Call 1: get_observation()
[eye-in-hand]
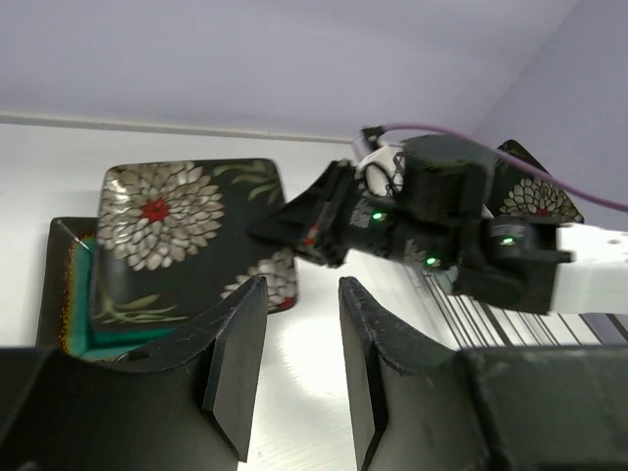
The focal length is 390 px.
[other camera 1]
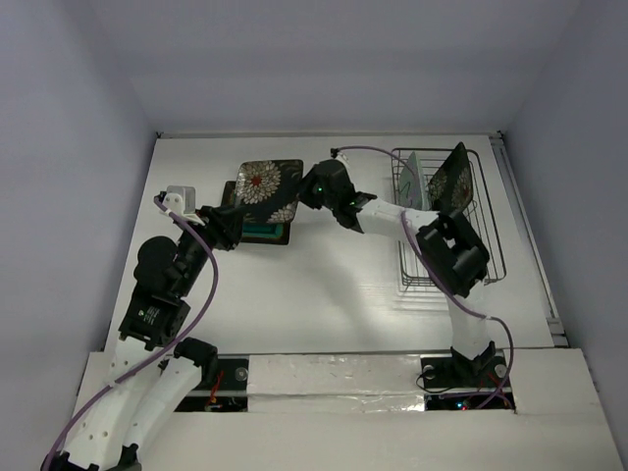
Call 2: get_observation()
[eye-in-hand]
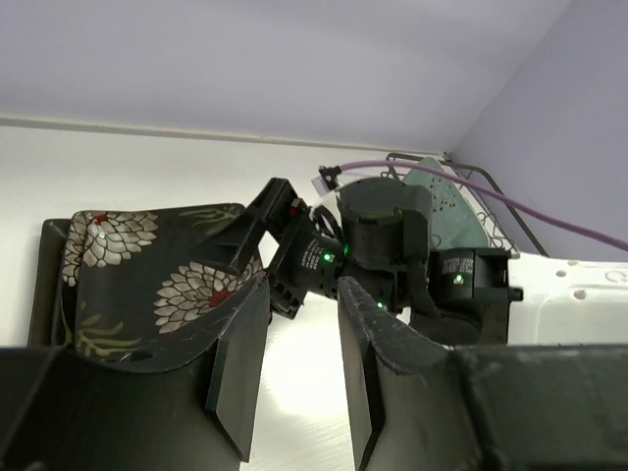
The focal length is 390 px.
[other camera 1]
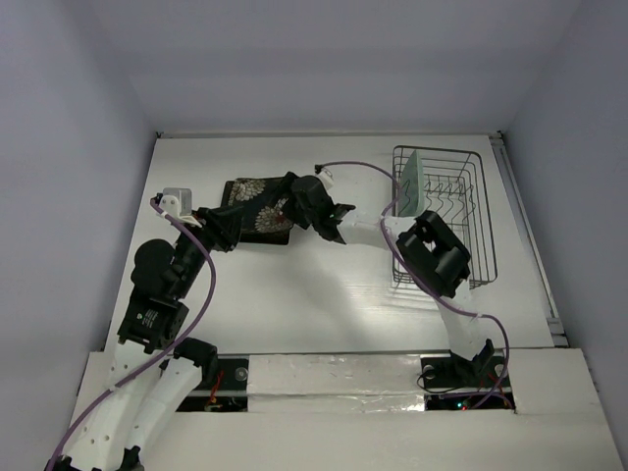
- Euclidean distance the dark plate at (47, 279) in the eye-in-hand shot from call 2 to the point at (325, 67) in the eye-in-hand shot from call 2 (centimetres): 55.1
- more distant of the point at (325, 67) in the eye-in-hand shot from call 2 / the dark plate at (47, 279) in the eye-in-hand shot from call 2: point at (325, 67) in the eye-in-hand shot from call 2
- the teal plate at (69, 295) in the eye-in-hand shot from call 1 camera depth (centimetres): 39.1
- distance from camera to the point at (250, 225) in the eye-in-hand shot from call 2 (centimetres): 33.7
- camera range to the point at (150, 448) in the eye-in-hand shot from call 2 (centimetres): 5.4
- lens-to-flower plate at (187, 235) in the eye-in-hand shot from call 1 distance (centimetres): 38.4
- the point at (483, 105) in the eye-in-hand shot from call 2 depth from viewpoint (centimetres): 92.4
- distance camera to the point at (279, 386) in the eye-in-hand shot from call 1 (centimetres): 43.5
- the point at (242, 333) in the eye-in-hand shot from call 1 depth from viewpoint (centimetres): 10.3
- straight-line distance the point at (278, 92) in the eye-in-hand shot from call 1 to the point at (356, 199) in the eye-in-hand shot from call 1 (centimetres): 41.4
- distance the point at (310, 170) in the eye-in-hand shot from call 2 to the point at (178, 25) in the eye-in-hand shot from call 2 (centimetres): 31.2
